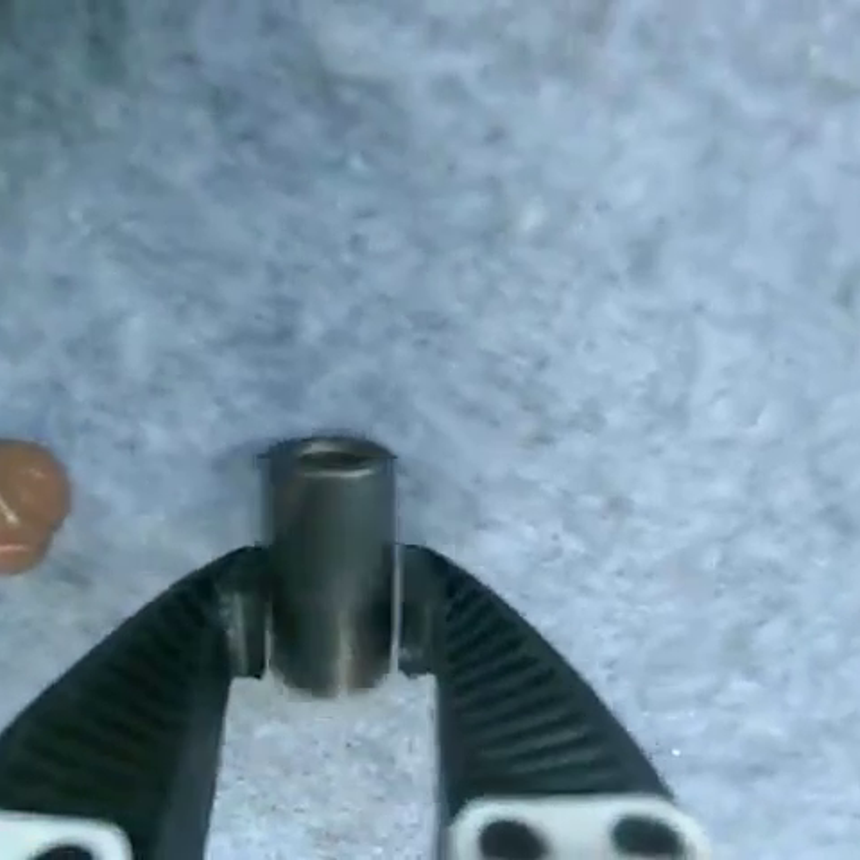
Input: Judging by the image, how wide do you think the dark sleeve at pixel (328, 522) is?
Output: About 17 mm.
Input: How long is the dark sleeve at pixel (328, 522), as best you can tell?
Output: About 36 mm.
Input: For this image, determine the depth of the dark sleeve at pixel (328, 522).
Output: About 104 mm.
